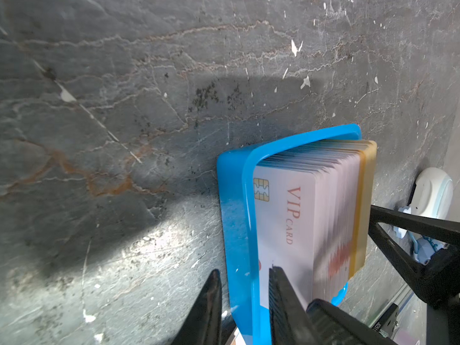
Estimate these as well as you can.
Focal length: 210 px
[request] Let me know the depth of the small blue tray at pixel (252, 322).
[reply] about 11.1 cm
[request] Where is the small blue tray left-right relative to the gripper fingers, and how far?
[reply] right 0.3 cm
